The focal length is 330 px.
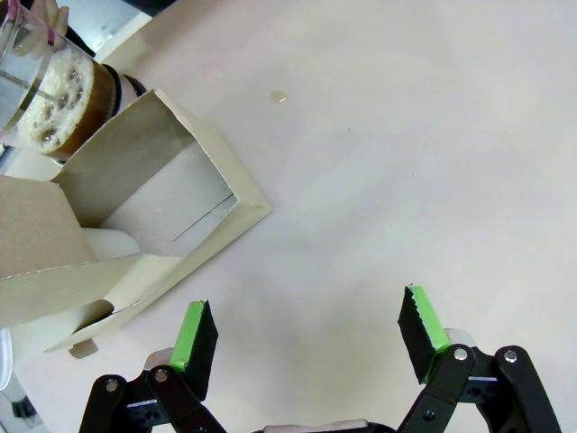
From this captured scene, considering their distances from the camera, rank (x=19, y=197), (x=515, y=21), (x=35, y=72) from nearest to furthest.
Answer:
1. (x=19, y=197)
2. (x=35, y=72)
3. (x=515, y=21)

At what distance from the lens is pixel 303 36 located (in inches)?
9.85

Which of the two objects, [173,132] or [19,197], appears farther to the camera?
[173,132]

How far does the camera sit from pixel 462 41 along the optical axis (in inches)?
9.05

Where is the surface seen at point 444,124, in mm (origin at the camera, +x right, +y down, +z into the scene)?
(123, -76, 231)

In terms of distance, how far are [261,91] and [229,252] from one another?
0.132 metres

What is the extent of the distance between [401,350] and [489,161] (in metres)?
0.164

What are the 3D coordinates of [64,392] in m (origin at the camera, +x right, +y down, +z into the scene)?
(-0.253, 0.194, 0.271)

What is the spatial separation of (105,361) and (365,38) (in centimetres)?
38.0

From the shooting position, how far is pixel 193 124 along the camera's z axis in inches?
7.08

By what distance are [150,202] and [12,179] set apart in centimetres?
13.9

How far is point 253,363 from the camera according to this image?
0.244 m

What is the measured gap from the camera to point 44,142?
181 millimetres

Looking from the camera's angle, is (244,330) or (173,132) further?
(244,330)

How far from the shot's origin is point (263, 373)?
0.242m

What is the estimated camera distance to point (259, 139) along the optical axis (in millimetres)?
251

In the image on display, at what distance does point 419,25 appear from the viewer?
0.236 metres
